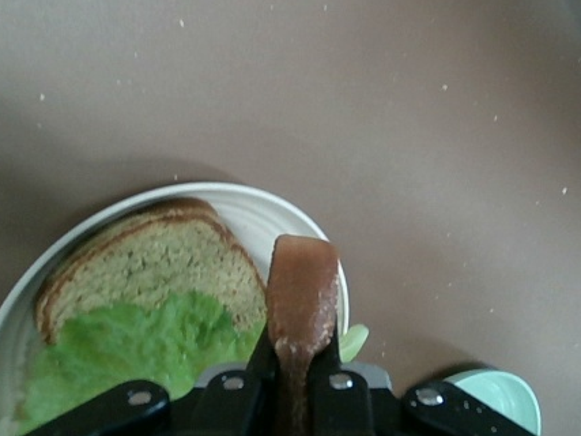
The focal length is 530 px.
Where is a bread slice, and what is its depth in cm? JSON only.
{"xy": [173, 245], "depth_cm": 27.2}
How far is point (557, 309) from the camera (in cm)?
49.5
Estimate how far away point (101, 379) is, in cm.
26.4
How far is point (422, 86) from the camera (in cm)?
36.2
